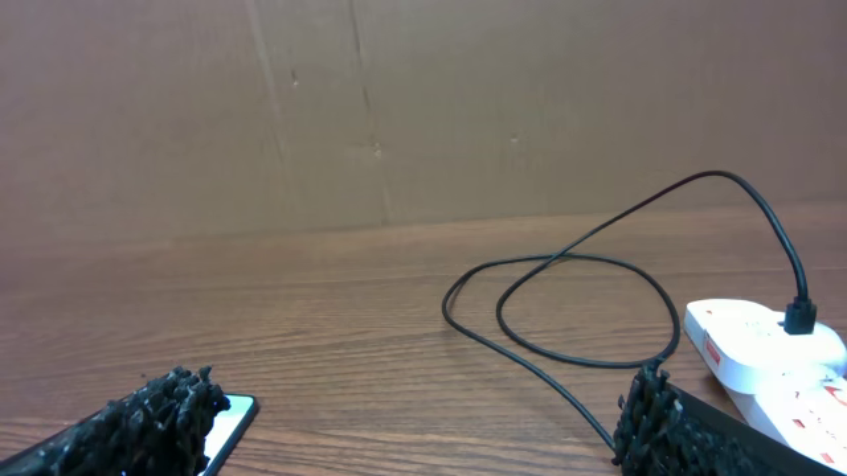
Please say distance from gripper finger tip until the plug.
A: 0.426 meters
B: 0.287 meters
B
